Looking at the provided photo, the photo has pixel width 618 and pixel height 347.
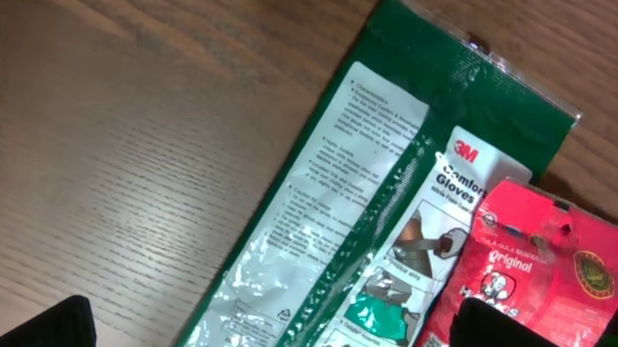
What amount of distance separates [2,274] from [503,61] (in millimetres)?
330

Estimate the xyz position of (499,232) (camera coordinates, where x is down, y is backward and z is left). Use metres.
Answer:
(0.034, -0.263, -0.109)

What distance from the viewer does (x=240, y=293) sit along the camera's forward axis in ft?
0.882

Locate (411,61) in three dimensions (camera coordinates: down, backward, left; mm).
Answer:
(-64, -254, -57)

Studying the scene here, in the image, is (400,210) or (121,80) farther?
(400,210)

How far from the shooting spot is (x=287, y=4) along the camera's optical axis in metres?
0.242

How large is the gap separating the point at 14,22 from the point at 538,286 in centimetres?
32.9

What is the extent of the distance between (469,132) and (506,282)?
88 mm

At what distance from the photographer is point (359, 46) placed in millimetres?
250

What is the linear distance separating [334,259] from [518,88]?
5.83 inches

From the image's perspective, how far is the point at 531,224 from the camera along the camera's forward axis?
0.876 feet

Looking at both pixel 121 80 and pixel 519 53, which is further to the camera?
pixel 519 53

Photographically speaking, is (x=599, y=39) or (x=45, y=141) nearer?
(x=45, y=141)

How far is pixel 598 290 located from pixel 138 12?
1.002 feet

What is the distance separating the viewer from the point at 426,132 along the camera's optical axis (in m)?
0.257

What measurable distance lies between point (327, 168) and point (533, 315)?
145 mm

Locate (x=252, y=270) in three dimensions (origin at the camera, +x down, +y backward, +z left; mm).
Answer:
(59, -266, 35)

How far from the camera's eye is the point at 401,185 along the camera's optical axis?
0.260m

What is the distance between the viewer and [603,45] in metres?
0.270

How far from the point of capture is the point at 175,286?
0.896 ft

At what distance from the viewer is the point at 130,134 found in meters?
0.248
